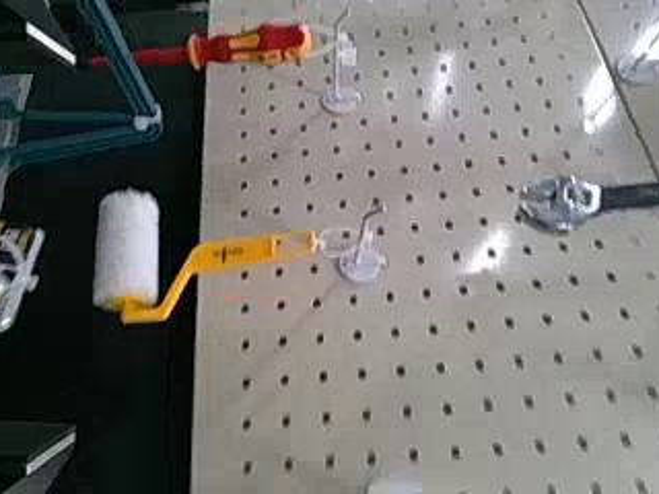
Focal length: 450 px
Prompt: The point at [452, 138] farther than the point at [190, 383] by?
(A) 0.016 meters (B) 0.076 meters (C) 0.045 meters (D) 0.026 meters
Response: B

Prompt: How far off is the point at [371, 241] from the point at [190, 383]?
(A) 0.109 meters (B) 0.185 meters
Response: B

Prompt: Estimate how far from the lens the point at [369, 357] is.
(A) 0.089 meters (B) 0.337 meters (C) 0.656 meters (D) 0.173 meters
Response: B

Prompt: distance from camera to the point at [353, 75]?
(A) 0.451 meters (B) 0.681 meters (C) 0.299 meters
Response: A

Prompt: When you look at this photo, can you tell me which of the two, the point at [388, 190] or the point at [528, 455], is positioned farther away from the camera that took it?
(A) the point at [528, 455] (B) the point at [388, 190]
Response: B

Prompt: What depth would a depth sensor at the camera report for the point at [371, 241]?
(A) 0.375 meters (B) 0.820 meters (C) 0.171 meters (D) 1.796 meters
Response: A

